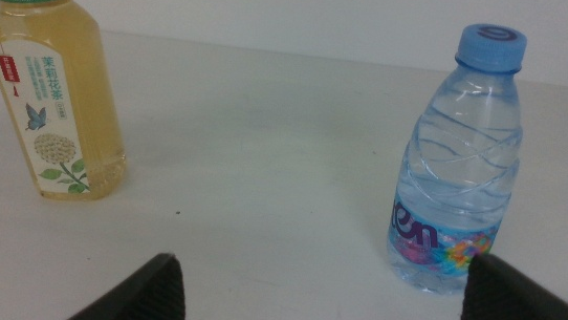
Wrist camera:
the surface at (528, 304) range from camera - 88 millimeters.
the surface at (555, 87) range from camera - 573 millimeters.
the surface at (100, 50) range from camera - 327 millimeters.
